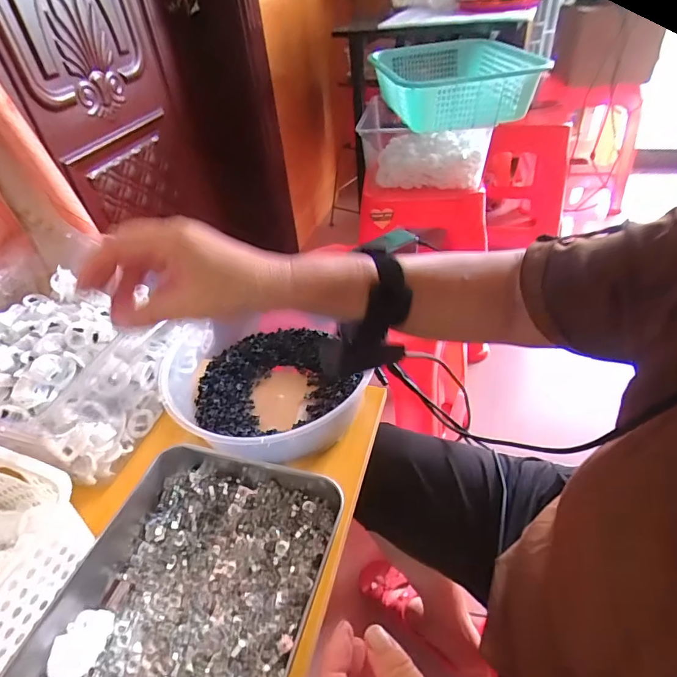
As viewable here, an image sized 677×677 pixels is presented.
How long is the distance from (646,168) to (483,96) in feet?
4.326

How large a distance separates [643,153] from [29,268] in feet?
6.602

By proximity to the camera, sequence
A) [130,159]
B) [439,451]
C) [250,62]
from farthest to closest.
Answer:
[250,62] > [130,159] > [439,451]

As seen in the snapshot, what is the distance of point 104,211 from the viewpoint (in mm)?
1106

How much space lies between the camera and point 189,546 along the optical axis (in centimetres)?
40.9

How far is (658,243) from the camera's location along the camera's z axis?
262 mm

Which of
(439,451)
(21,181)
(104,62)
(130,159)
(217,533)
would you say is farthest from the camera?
(130,159)

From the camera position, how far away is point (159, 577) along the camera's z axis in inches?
15.47

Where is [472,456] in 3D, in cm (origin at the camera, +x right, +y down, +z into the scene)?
(16.6, 14.7, 54.6)

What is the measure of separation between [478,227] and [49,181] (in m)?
0.899

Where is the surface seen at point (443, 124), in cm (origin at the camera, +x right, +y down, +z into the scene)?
(20.3, -41.5, 85.2)

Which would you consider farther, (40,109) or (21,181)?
(40,109)

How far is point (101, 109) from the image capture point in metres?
1.078

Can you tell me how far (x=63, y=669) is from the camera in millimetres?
333

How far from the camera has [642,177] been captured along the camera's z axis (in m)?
1.745

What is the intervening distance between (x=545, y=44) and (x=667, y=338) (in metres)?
1.816

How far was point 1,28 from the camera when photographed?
82.5 cm

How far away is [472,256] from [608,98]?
1613 mm

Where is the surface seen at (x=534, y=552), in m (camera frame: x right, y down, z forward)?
(0.164, 0.179, 0.368)

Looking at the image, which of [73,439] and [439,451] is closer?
[73,439]

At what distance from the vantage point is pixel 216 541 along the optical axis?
0.412m

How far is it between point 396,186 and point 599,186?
1145mm
